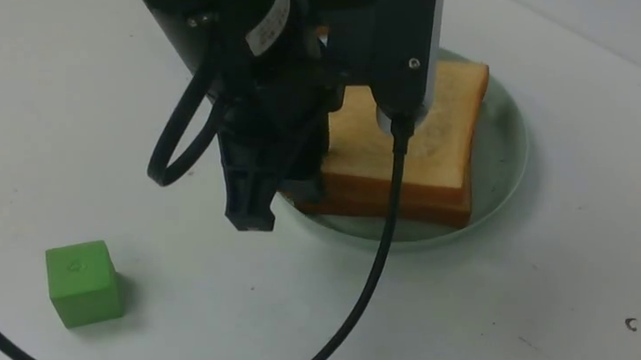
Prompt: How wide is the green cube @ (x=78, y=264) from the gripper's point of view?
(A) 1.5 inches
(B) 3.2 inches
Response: A

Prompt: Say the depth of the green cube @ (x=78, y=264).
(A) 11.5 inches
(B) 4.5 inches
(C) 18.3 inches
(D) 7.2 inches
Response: C

